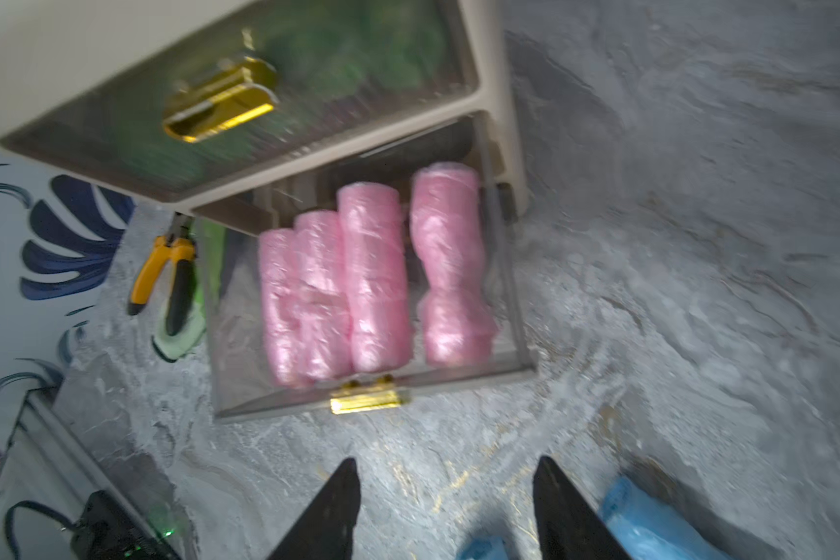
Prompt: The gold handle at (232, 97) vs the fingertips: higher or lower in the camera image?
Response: higher

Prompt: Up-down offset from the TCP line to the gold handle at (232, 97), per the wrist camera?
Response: 9.2 cm up

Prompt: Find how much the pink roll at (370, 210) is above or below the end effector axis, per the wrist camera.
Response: 4.0 cm up

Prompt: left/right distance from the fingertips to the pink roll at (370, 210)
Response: 4.8 cm to the left

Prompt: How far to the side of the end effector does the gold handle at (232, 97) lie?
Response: 7.7 cm to the left

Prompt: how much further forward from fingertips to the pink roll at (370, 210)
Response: 13.0 cm

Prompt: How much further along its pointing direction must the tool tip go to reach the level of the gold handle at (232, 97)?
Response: 6.9 cm

